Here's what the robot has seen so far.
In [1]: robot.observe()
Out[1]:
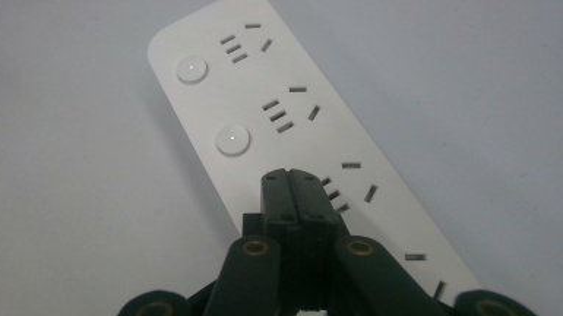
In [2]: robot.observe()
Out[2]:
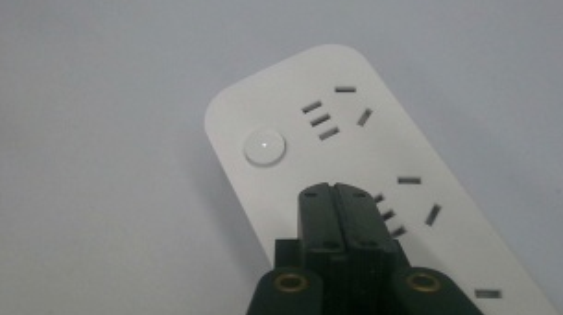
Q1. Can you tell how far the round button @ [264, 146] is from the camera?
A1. About 13.8 cm

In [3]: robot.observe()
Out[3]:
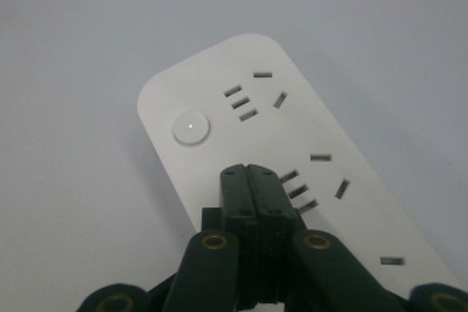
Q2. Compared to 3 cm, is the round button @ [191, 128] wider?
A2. No

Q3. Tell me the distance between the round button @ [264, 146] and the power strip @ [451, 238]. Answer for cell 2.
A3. About 6.7 cm

